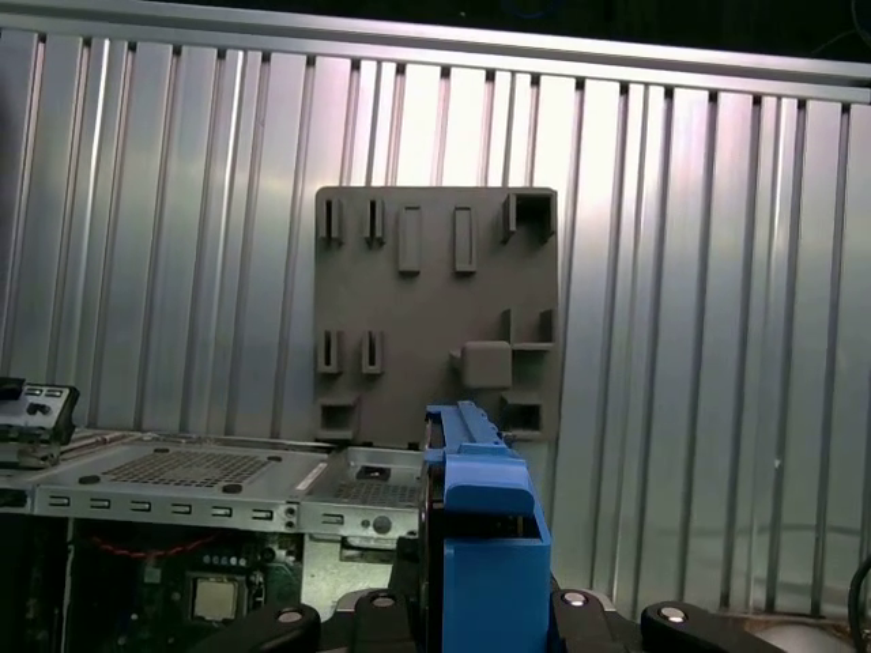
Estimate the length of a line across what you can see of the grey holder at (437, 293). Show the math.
Real span ≈ 19.9 cm
Edge pixels: (316, 317), (557, 317)
Span in the image = 557 − 316 = 241 px
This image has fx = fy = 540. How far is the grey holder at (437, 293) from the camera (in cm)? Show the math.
Distance from the camera = focal length × real span / span in the image = 540 × 19.9 / 241 = 44.6 cm
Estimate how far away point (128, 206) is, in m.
0.463
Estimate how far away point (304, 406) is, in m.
0.460
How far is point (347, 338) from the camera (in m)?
0.454
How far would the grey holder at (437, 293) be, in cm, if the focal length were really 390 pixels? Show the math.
Distance from the camera = focal length × real span / span in the image = 390 × 19.9 / 241 = 32.2 cm
